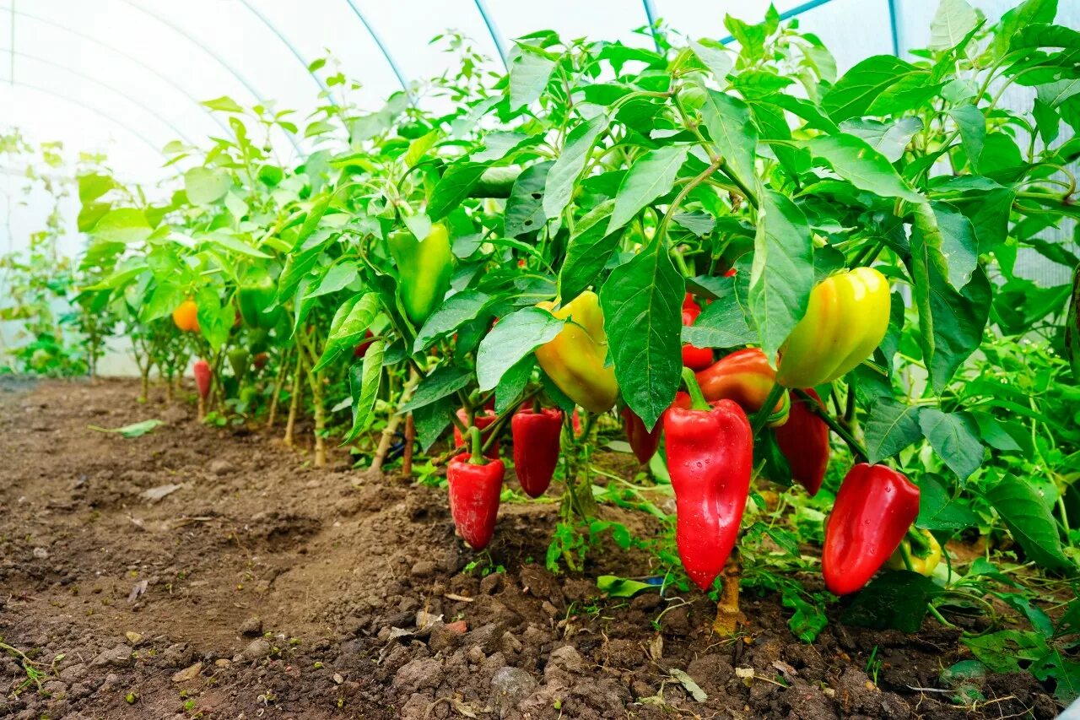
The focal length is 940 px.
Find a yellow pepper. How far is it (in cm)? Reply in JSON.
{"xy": [580, 354], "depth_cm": 81.7}
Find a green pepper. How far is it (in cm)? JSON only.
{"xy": [423, 270], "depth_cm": 90.7}
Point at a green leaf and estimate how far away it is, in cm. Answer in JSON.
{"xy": [646, 330], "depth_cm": 68.3}
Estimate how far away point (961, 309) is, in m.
0.733
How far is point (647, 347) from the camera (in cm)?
68.6
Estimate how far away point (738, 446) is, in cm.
75.7
